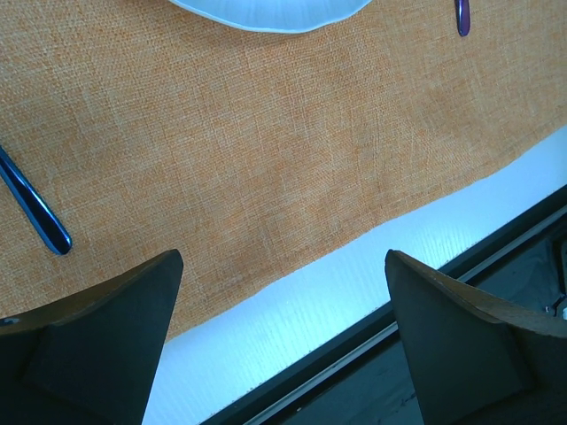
Query: Horizontally speaking, is the thin blue handle located at (42, 217) right of the tool tip? Write 1 for yes and 0 for no.
Result: 0
Query: How far away along the pointing direction is the plate located at (292, 17) from the gripper fingertips? Measure in millimeters. A rough figure will do.
Result: 107
Query: Sideways move to line up with the plate located at (292, 17), please. Measure in millimeters. A rough figure will do. Count right as positive.
Result: 5
Query: Work out how far the thin blue handle located at (42, 217) is from the camera's viewpoint. Measure in millimeters. A rough figure will do.
Result: 175
